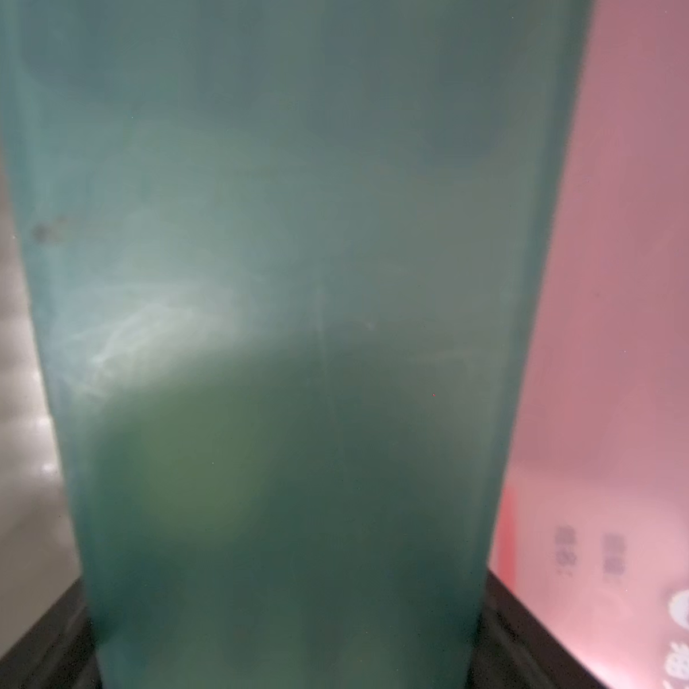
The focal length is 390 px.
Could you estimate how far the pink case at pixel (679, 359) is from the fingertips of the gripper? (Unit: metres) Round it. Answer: Approximately 0.10 metres
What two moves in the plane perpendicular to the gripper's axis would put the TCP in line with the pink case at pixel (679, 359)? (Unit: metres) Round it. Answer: Right 0.08 metres; up 0.05 metres
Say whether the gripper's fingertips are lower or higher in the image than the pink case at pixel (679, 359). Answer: Lower
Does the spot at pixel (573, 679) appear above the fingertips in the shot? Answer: No
